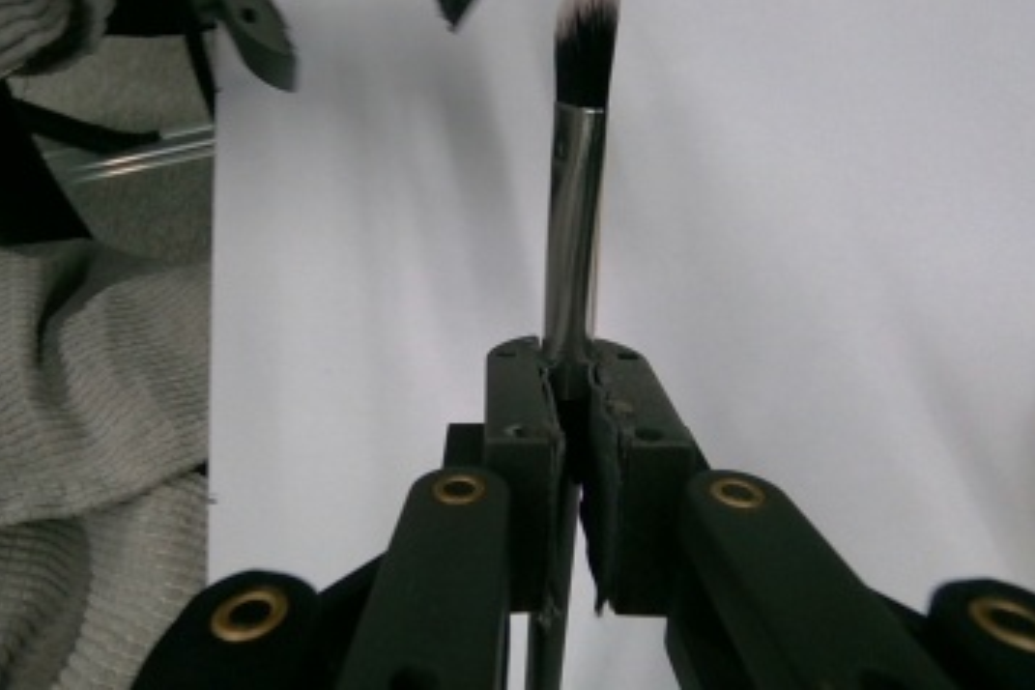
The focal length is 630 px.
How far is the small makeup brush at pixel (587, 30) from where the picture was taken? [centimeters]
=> about 7.6 centimeters
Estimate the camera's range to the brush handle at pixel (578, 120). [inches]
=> about 3.2 inches
